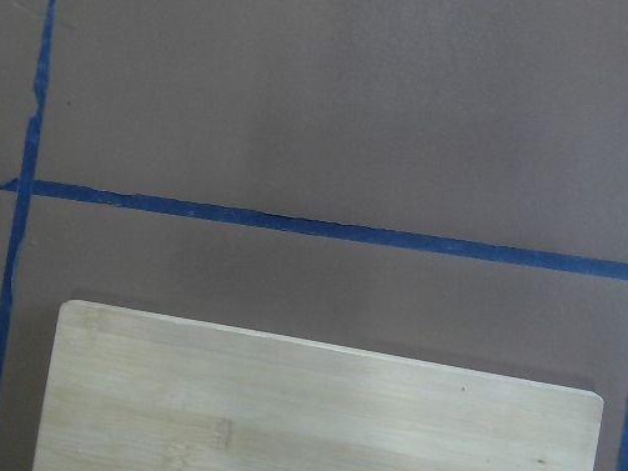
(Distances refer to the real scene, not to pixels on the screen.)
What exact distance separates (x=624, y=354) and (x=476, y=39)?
21.6 centimetres

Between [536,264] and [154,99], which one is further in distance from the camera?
[154,99]

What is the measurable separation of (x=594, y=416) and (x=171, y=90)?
13.11 inches

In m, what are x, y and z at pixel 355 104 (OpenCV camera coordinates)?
(0.026, -0.084, 0.372)

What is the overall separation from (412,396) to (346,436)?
0.154 feet

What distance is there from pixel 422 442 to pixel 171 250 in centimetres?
19.9

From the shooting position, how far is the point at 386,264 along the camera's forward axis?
14.28 inches

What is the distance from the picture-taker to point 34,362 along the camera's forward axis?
0.38 metres

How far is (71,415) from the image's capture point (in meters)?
0.36

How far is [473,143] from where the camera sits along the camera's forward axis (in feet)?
1.19

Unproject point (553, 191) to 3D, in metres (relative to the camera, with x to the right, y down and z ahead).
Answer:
(0.149, -0.027, 0.354)

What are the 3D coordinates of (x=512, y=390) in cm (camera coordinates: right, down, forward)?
(11.9, 9.3, 33.8)

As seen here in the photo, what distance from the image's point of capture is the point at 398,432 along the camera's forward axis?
343 mm

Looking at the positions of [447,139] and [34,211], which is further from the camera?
[34,211]

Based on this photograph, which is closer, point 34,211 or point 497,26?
point 497,26

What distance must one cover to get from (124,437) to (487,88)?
0.32m

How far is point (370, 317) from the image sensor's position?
0.36 m

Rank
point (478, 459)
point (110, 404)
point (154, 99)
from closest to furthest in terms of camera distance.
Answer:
1. point (478, 459)
2. point (110, 404)
3. point (154, 99)

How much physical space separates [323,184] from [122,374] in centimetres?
17.4

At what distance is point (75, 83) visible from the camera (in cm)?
39.4

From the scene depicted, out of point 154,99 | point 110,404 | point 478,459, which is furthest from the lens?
point 154,99

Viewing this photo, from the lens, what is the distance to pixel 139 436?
0.36 meters

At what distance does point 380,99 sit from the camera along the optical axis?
0.37 meters
